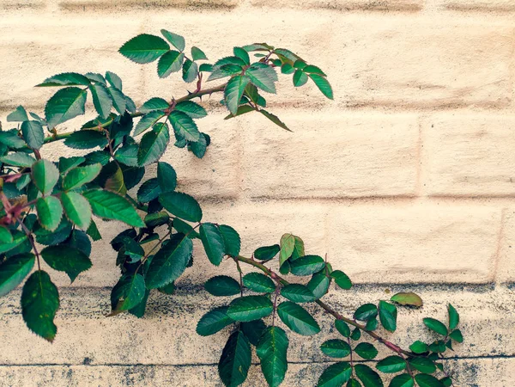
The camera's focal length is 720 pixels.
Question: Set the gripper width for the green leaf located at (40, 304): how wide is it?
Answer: 2.6 cm

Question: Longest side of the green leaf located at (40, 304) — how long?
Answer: 4.8 cm

